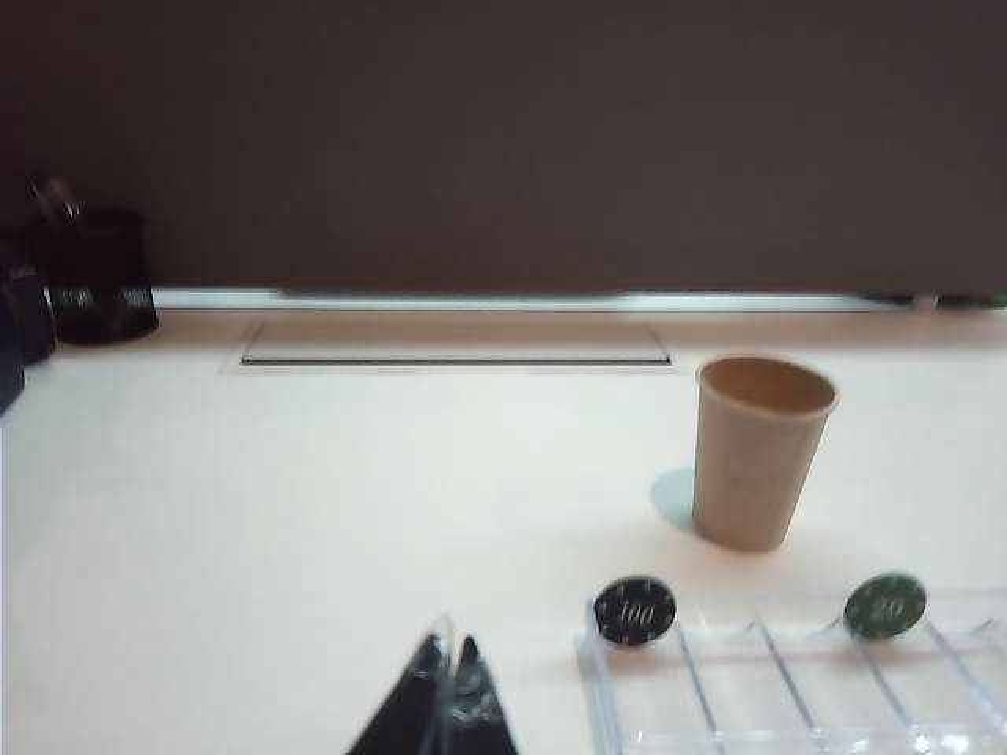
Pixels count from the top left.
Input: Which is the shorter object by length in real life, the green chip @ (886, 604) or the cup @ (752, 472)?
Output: The green chip
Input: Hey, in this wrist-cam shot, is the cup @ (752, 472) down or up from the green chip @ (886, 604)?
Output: Up
